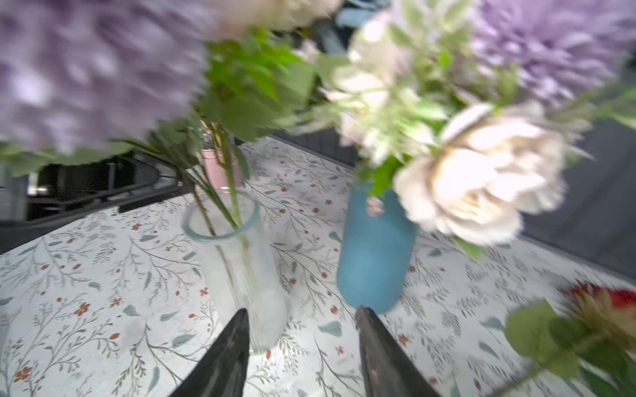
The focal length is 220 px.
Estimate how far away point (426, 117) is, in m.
0.10
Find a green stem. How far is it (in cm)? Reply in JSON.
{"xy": [526, 376], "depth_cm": 26.6}
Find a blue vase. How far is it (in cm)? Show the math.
Location: (378, 239)
Edge pixels: (342, 244), (411, 255)
Size in pixels = sqrt((411 - 342)^2 + (255 - 244)^2) = 70 px
Real size ≈ 8.3 cm
Depth = focal length * real size / size in pixels = 220 * 8.3 / 70 = 26.1 cm
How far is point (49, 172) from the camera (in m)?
0.13
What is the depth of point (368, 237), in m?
0.25
